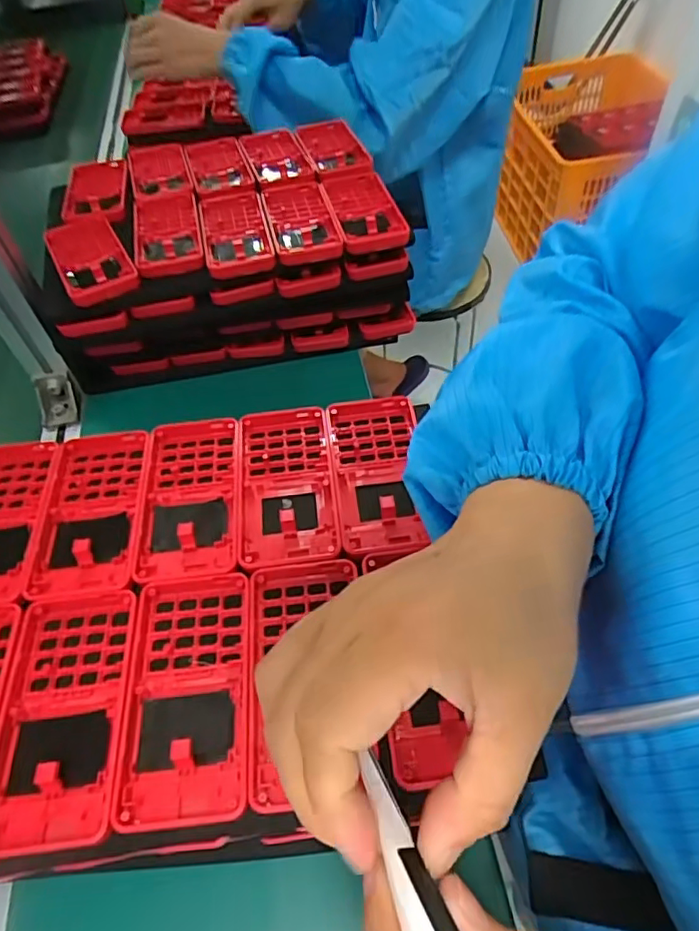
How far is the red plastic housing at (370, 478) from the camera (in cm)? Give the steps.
Edges: (369, 400), (384, 555)
Physical size ≈ 10.3 cm
Size in pixels = √((384 - 369)² + (555 - 400)²) = 156 px
Focal length ≈ 570 px
Distance from the camera = focal length × physical size / size in pixels = 570 × 10.3 / 156 = 37.6 cm
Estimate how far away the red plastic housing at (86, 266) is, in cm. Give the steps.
Edges: (75, 219), (111, 300)
Physical size ≈ 8.4 cm
Size in pixels = √((111 - 75)² + (300 - 219)²) = 89 px
Distance from the camera = focal length × physical size / size in pixels = 570 × 8.4 / 89 = 53.8 cm
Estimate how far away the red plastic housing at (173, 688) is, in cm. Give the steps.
Edges: (185, 582), (180, 828)
Physical size ≈ 12.8 cm
Size in pixels = √((185 - 180)² + (828 - 582)²) = 246 px
Distance from the camera = focal length × physical size / size in pixels = 570 × 12.8 / 246 = 29.7 cm
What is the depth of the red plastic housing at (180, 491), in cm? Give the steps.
Edges: (187, 422), (187, 578)
Physical size ≈ 10.2 cm
Size in pixels = 578 - 422 = 156 px
Distance from the camera = focal length × physical size / size in pixels = 570 × 10.2 / 156 = 37.3 cm
